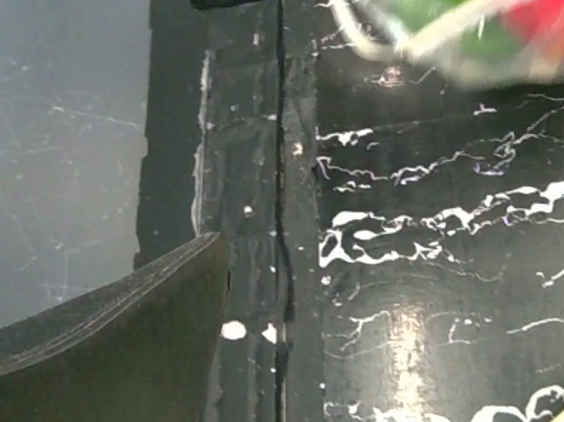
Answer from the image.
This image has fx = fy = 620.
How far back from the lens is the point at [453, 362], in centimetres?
Somewhere near 40.5 centimetres.
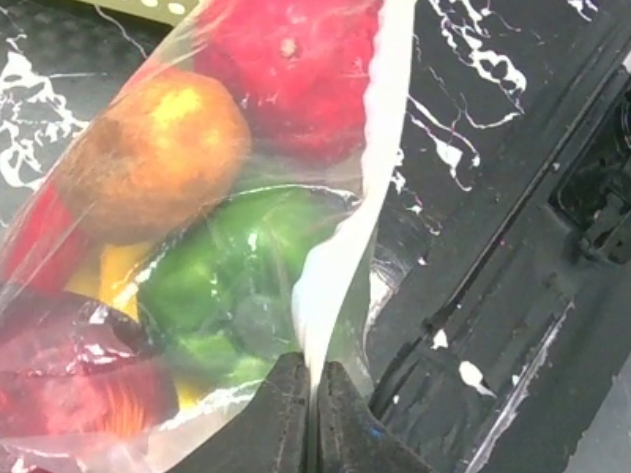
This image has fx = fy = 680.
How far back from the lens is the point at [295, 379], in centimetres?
Somewhere near 12.4 centimetres.
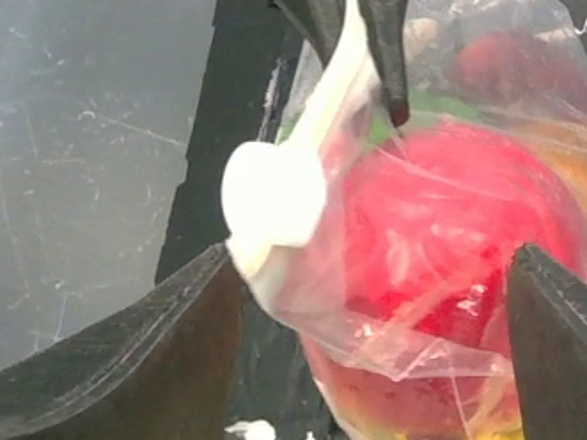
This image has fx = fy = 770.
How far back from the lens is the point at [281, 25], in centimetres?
Somewhere near 52.3 centimetres.
